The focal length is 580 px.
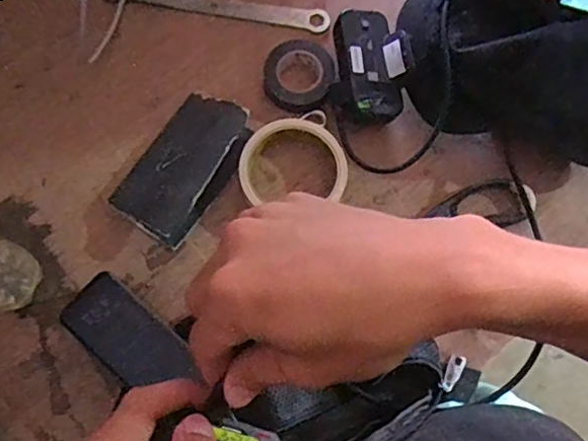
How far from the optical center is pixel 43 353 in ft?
1.598

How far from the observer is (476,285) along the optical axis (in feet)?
0.736

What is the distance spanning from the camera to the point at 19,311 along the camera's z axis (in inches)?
19.28

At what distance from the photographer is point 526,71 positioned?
49.2 centimetres

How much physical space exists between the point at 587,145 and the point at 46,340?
49.5cm

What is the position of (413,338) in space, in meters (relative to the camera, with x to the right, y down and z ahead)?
(0.048, 0.047, 0.230)

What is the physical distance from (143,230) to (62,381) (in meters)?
0.144

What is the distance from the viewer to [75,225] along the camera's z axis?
1.685ft

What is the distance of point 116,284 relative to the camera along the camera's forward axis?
458mm

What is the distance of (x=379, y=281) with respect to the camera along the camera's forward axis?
22.8 cm

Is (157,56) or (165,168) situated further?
(157,56)

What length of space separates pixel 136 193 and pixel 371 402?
0.268 metres

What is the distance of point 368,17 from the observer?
0.540 metres

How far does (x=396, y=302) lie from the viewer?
0.226 meters

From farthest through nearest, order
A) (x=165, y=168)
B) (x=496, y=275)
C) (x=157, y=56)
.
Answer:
(x=157, y=56) → (x=165, y=168) → (x=496, y=275)

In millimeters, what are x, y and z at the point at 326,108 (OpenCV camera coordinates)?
(30, -100, 525)

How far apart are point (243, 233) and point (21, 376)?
33.0 cm

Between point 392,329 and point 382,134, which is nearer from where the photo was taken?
point 392,329

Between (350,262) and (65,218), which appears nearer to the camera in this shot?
(350,262)

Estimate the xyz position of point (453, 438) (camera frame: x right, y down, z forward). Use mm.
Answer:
(108, 147, 383)

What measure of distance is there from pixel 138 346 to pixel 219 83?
25.8 cm

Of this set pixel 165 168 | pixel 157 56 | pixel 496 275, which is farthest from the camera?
pixel 157 56

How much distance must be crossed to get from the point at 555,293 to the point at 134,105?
0.432 meters
